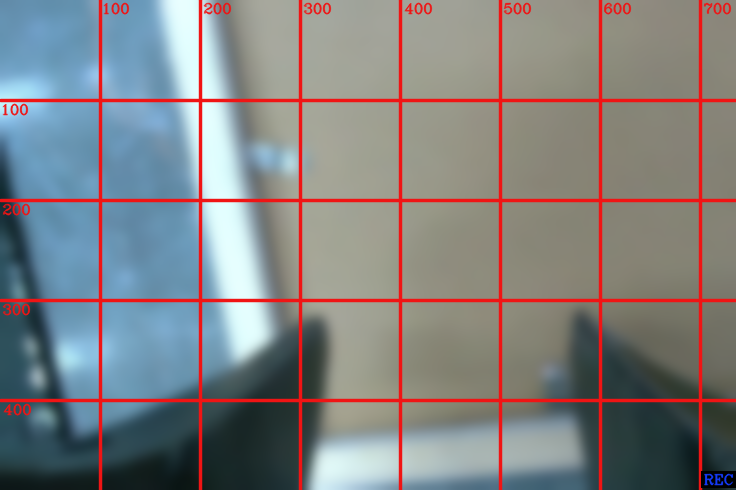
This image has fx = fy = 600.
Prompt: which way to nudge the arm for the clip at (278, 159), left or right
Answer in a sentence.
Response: The clip at (278, 159) lies to the gripper's left.

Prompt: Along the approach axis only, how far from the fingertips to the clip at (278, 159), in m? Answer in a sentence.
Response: Only counting the approach direction, the clip at (278, 159) is forward of the fingertip plane by 0.070 meters.

